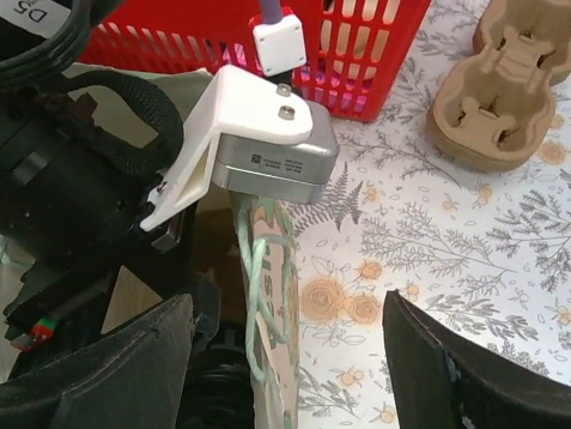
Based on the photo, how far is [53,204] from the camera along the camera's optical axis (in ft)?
0.572

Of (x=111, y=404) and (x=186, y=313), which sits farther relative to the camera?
(x=186, y=313)

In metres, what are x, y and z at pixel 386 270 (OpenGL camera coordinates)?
(0.099, -0.055, -0.460)

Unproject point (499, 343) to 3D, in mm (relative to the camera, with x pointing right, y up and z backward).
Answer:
(201, -120, -429)

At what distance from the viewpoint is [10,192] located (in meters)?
0.168

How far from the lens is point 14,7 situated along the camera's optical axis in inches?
5.11

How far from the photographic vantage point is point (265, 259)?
0.191m

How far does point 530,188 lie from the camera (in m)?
0.483

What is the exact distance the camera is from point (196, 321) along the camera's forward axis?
152mm

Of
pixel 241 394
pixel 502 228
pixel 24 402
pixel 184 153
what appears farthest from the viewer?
pixel 502 228

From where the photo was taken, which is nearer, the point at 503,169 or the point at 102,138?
the point at 102,138

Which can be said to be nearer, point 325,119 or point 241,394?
point 325,119

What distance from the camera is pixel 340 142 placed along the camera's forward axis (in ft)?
1.685

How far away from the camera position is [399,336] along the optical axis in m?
0.125

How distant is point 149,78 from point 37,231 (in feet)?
0.365

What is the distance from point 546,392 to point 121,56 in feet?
1.695

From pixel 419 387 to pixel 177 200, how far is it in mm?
105

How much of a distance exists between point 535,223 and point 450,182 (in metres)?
0.093

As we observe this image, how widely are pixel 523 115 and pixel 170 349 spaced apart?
460 mm

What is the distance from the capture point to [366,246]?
0.470 metres

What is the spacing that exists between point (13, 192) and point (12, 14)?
0.063m

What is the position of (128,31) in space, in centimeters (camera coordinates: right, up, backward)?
(-14.6, 17.0, -44.9)

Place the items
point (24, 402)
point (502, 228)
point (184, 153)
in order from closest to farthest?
1. point (24, 402)
2. point (184, 153)
3. point (502, 228)
